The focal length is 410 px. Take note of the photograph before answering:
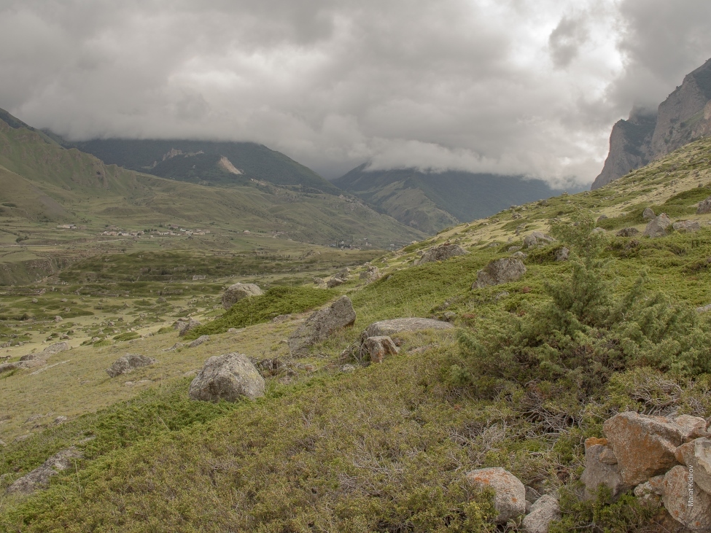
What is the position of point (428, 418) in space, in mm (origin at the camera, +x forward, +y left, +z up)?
(8511, -1536, -3211)

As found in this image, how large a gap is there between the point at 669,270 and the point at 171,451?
64.6 ft

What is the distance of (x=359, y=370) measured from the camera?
12989mm

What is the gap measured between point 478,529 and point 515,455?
1842 mm

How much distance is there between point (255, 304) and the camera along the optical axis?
34007mm

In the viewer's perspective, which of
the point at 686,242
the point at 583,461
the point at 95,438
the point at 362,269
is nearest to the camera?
the point at 583,461

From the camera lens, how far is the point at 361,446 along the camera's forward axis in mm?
7996

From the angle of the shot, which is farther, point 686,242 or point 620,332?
point 686,242

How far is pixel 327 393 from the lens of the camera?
11375 mm

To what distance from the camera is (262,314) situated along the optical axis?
3123 centimetres

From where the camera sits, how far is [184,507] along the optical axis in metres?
7.57

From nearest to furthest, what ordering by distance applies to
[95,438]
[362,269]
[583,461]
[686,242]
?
[583,461]
[95,438]
[686,242]
[362,269]

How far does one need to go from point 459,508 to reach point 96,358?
102 feet

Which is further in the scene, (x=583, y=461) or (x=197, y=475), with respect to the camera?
(x=197, y=475)

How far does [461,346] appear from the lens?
1028cm

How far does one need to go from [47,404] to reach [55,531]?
14.0 m

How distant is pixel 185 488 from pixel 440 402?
566cm

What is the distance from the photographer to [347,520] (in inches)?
240

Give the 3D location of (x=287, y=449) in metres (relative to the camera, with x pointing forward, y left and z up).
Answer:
(8.74, 1.46, -3.94)

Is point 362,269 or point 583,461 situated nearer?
point 583,461

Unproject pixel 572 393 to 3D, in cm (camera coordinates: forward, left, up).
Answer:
(777, -419, -245)

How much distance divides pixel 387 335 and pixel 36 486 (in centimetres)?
1126

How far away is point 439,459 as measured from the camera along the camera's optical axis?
22.6 feet
